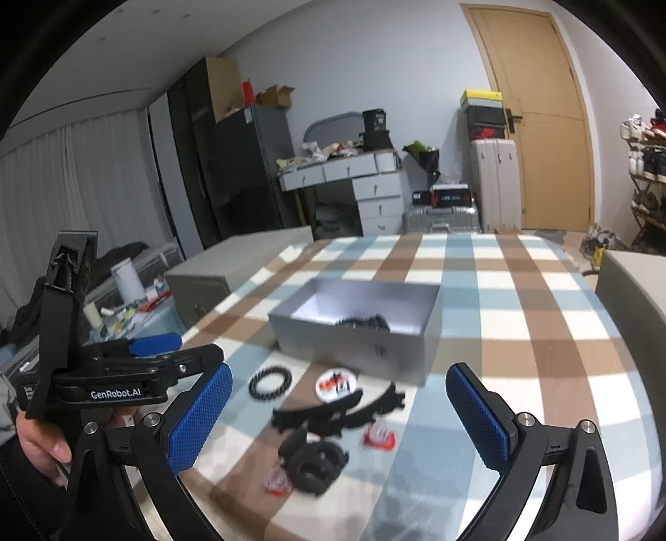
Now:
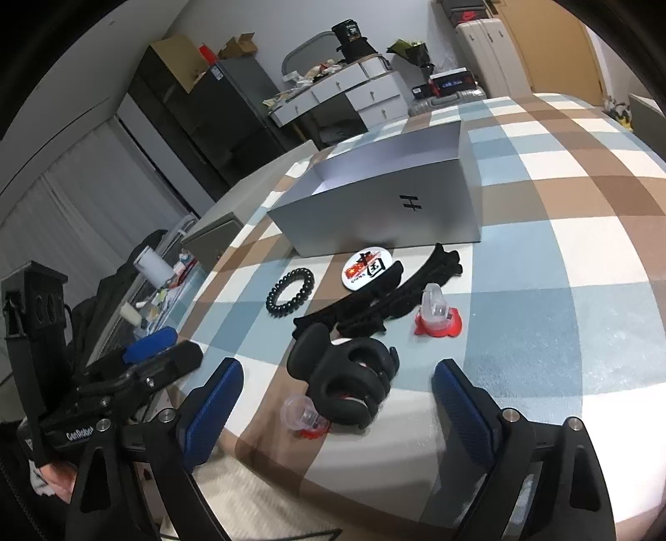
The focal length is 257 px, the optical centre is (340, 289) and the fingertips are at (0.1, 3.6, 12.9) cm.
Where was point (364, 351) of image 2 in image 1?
[328, 450]
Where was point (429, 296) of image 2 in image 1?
[377, 423]
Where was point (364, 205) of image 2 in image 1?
[347, 342]
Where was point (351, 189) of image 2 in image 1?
[338, 329]
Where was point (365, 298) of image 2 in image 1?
[331, 411]
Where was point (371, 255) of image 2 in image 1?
[341, 376]
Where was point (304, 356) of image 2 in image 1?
[291, 447]
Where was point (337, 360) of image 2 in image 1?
[310, 452]
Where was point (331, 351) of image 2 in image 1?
[306, 446]
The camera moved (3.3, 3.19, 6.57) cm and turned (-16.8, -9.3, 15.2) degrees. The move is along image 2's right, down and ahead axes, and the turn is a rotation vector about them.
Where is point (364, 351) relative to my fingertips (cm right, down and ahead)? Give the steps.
In image 1: (328, 450)
Lens distortion: too large to triangulate
Depth ≈ 12.5 cm
Right of the camera = (x - centre x) * depth / focal length = (364 - 340) * 12.5 / 257 = 1.2 cm
Down from the camera = (y - centre y) * depth / focal length = (351 - 289) * 12.5 / 257 = 3.0 cm
From the fingertips = (right, down, depth) - fingertips = (1.2, 3.0, 12.5) - (0.1, 3.6, 12.9) = (1.1, -0.6, -0.4) cm
Is that point where the fingertips would close? yes
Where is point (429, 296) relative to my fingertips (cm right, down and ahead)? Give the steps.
In image 1: (377, 423)
Lens distortion: too large to triangulate
Depth ≈ 12.9 cm
Right of the camera ≈ 4.7 cm
Down from the camera ≈ 0.4 cm
From the fingertips = (right, down, depth) - fingertips = (4.7, 0.4, 12.9) - (0.1, 3.6, 12.9) = (4.6, -3.2, 0.0) cm
Is that point where the fingertips would close? no
